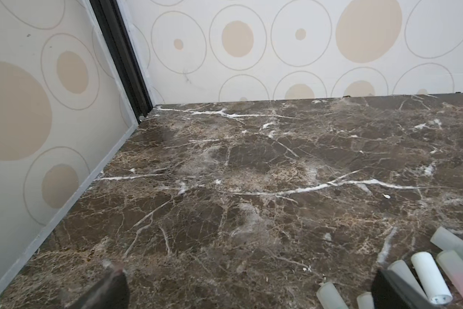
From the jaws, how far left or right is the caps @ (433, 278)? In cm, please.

13.4 cm right, approximately.

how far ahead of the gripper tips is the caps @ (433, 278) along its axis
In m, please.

Approx. 0.058 m.

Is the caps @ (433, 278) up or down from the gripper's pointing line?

The gripper should go down.

